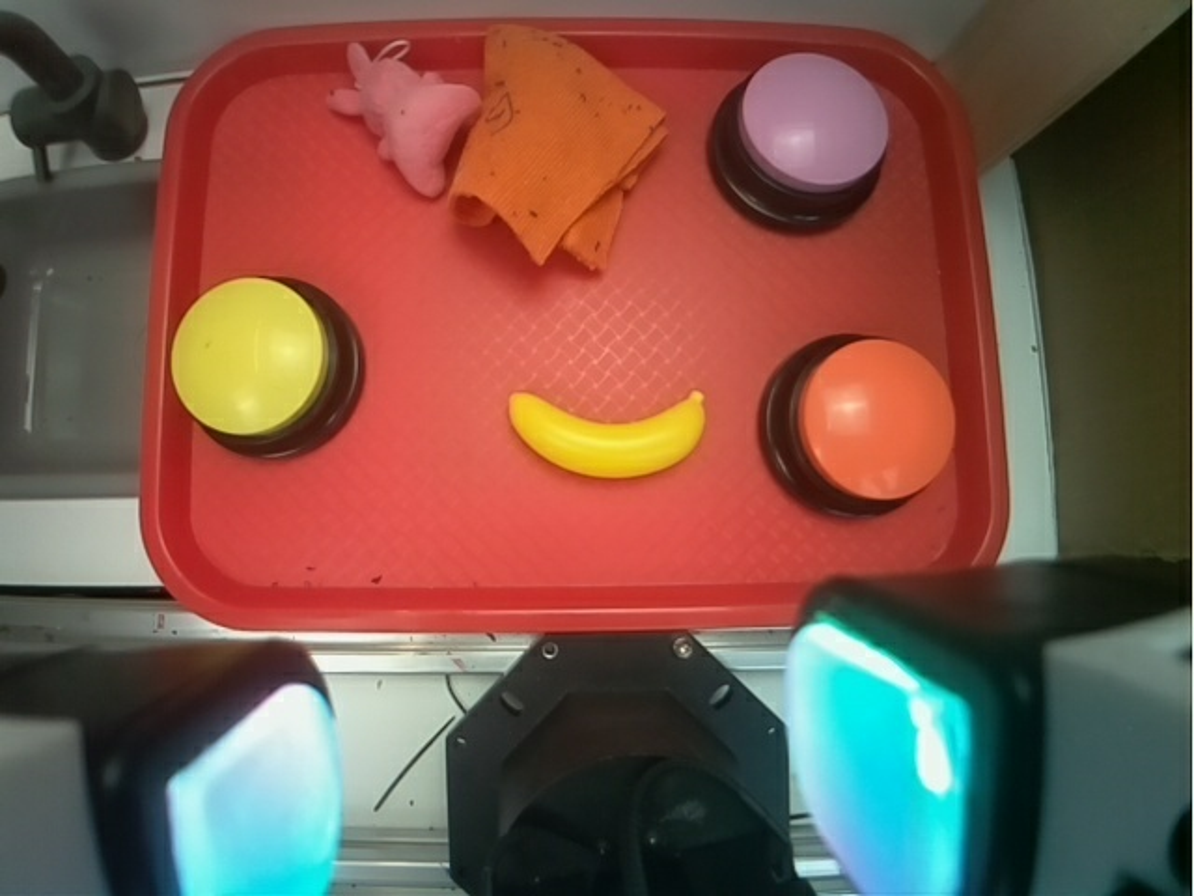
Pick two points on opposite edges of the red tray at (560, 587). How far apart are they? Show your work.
Actual size: about 40.6 cm
Edge pixels: (150, 326), (991, 326)
Size in pixels = 991 - 150 = 841 px
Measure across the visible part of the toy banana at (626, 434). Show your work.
Actual size: about 8.3 cm
Edge pixels: (519, 436), (702, 434)
Size in pixels = sqrt((702 - 519)^2 + (436 - 434)^2) = 183 px
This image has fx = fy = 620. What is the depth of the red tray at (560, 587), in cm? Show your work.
Depth = focal length * actual size / size in pixels = 620 * 40.6 / 841 = 29.9 cm
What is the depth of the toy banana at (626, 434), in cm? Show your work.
Depth = focal length * actual size / size in pixels = 620 * 8.3 / 183 = 28.1 cm
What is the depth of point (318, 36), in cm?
30.6
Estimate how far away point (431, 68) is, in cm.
31.3
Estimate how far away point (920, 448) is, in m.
0.26
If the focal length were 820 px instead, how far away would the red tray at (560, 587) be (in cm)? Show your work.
Depth = focal length * actual size / size in pixels = 820 * 40.6 / 841 = 39.6 cm
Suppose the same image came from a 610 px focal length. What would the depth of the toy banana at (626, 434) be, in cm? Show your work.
Depth = focal length * actual size / size in pixels = 610 * 8.3 / 183 = 27.7 cm
